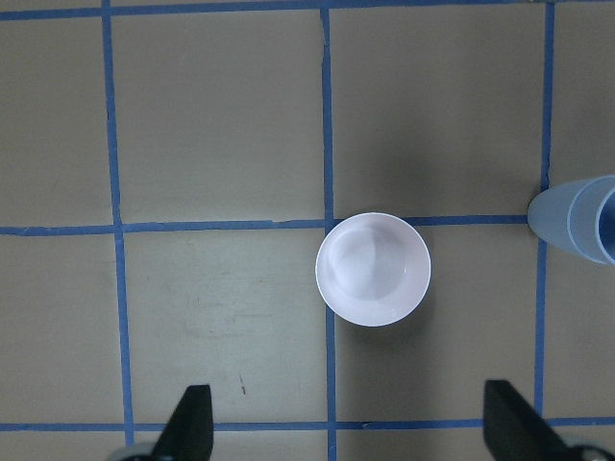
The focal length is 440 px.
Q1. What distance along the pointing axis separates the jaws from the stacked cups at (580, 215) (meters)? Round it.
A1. 0.22 meters.

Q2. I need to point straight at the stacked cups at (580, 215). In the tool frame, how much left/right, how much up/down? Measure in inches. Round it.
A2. 9 inches right, 2 inches up.

